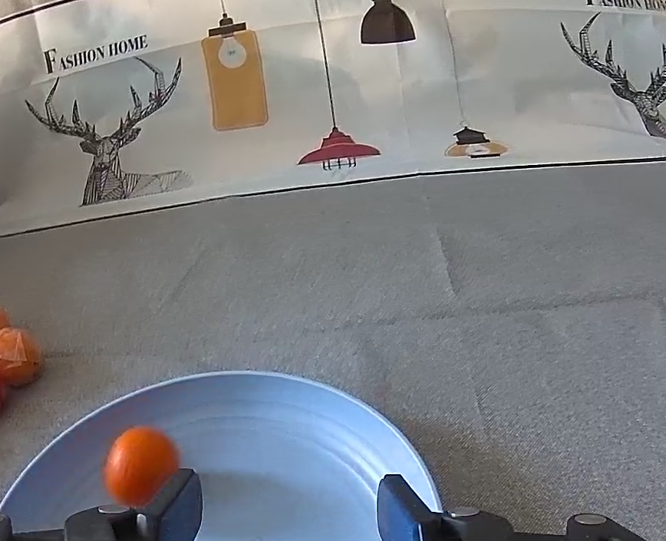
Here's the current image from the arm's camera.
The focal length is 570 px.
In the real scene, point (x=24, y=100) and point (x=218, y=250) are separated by 357 millimeters, point to point.
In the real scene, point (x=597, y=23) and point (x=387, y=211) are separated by 359 millimeters, point to point.
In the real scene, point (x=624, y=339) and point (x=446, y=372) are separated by 111 millimeters, point to point.
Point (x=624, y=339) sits 304 millimeters from the camera.
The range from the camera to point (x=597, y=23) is 555 millimeters.
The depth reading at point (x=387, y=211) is 462 millimeters.
